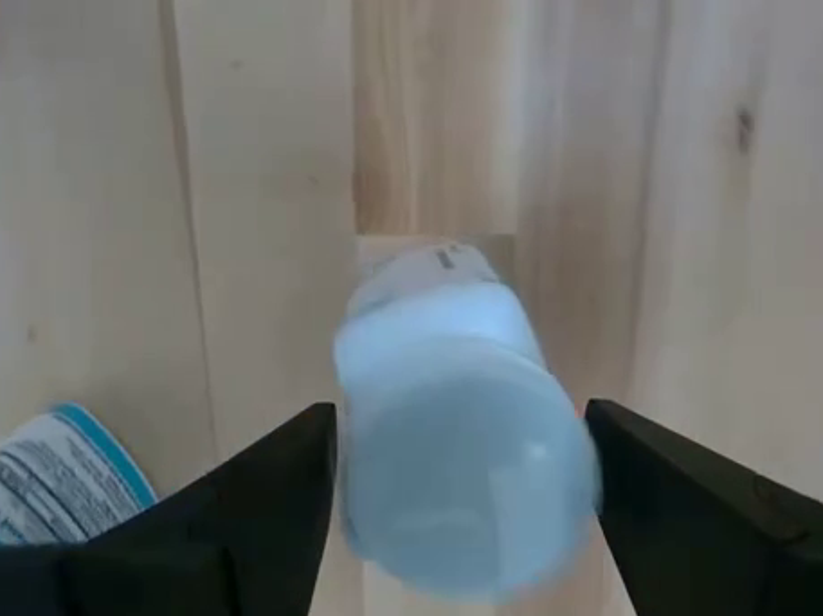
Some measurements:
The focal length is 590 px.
(1) Let me know the depth of the white-capped bottle near column 454, row 433. Give it in centimeters. Round it. Just the number.
Solution: 9
